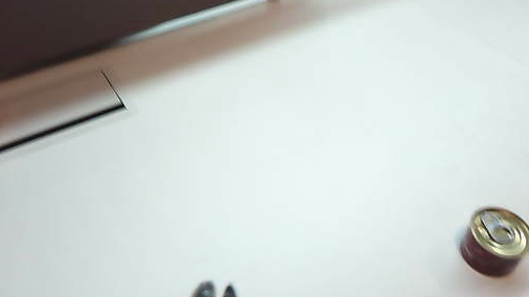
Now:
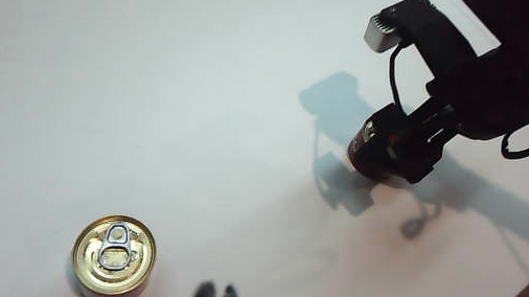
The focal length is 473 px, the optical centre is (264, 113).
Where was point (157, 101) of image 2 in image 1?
[265, 227]
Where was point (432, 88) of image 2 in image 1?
moved
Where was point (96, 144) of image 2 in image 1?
[217, 276]
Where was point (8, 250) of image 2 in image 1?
out of view
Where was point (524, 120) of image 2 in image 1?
moved
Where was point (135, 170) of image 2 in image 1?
out of view
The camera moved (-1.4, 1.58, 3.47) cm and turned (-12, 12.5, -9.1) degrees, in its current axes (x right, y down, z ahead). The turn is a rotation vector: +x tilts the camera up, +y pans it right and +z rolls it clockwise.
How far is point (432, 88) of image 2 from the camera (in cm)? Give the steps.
Same point in image 1: it moved, so can't triangulate
Depth by eye ~ 40.4 cm
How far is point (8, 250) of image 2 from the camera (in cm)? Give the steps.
Same point in image 1: out of view, so can't triangulate
Depth by eye ~ 34.0 cm
